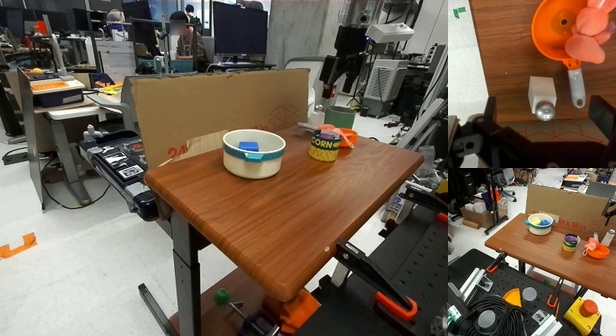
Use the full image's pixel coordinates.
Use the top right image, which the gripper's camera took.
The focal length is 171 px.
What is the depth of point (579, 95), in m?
0.24
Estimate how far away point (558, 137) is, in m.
0.31
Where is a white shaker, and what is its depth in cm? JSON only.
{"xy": [542, 87], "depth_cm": 24.1}
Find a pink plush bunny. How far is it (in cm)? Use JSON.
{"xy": [589, 23], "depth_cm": 19.3}
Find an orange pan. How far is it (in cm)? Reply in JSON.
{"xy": [544, 37], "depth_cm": 23.3}
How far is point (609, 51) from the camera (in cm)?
24.9
